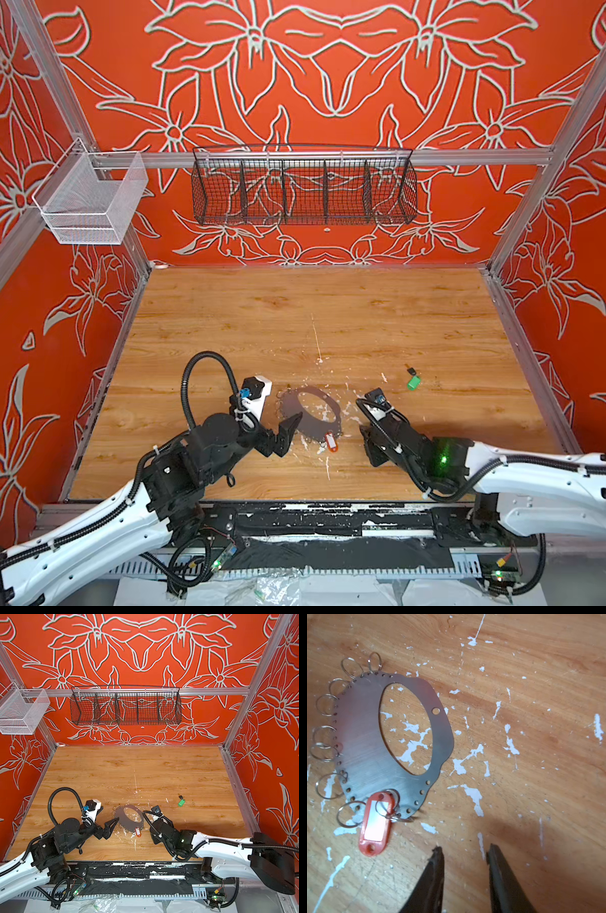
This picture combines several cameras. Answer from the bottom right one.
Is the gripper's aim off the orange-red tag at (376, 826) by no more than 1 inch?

no

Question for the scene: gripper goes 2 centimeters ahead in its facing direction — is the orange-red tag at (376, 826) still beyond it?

yes

